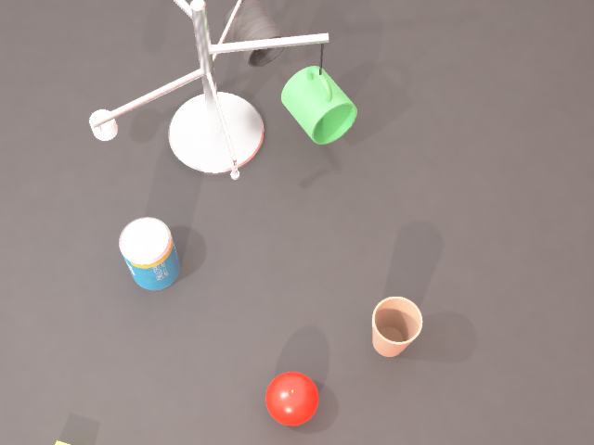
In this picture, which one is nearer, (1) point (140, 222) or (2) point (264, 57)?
(1) point (140, 222)

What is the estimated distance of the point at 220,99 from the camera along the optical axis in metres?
1.316

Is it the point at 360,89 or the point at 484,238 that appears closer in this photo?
the point at 484,238

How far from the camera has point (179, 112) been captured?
1303mm

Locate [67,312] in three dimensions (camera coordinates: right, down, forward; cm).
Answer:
(-34.4, 13.6, 116.1)

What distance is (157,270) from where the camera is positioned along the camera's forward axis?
111.0cm

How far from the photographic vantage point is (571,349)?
3.770 feet

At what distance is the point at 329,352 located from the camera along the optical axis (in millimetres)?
1141

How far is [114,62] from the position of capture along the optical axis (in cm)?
136.3

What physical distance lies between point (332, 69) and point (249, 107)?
17.0 centimetres

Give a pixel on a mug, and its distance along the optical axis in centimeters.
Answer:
(253, 29), 117.8 centimeters

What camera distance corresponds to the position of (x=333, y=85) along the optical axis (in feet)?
3.884

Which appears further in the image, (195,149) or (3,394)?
(195,149)

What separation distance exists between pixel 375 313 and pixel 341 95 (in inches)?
13.23

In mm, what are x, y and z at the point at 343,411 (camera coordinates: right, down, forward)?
(67, 269, 1104)

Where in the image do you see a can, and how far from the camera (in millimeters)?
(149, 253), 1086 millimeters

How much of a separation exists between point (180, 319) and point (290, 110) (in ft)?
1.188

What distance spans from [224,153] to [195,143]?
5.2 centimetres

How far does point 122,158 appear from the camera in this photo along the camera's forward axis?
1278 millimetres
